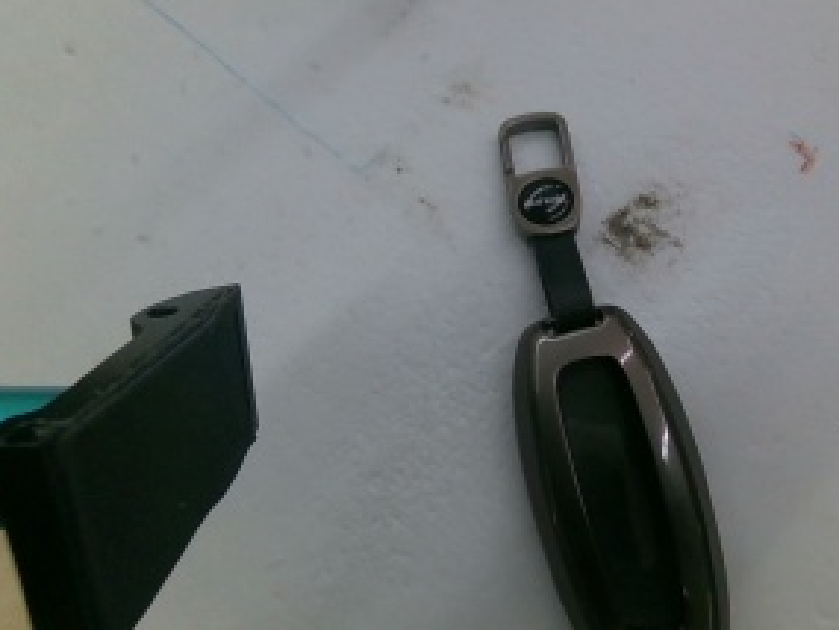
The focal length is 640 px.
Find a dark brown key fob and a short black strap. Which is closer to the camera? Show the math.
Dark brown key fob: pixel (610, 457), depth ≈ 15.4 cm
Short black strap: pixel (563, 275), depth ≈ 17.6 cm
Compare the depths: 15.4 < 17.6
Closer to the camera: dark brown key fob
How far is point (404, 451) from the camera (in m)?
0.173
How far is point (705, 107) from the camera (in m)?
0.199
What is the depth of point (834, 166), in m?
0.188
